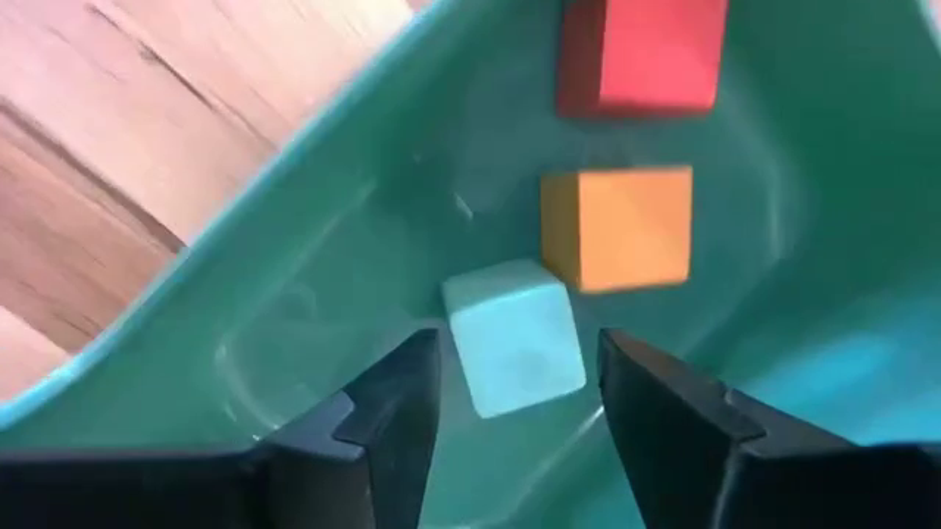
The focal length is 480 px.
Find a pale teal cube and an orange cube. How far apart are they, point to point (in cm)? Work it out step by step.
Pale teal cube: at (512, 357), depth ~ 12.0 cm
Orange cube: at (618, 228), depth ~ 12.3 cm
Difference across the image ~ 4.3 cm
Depth difference = 12.3 - 12.0 = 0.3 cm
Total distance = sqrt(difference across the image**2 + depth difference**2) = sqrt(4.3**2 + 0.3**2) = 4.3 cm
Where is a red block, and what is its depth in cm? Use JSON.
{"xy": [640, 56], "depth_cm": 10.9}
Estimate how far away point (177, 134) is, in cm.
12.7
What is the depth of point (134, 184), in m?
0.13
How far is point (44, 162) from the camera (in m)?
0.12
